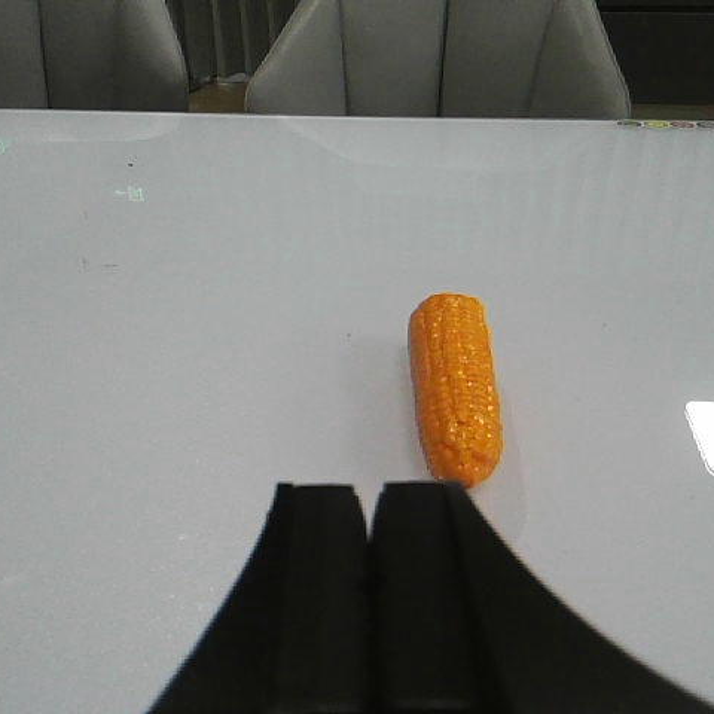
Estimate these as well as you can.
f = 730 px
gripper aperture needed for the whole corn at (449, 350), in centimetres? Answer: Approximately 3.9 cm
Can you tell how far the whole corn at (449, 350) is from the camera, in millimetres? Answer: Approximately 366 mm
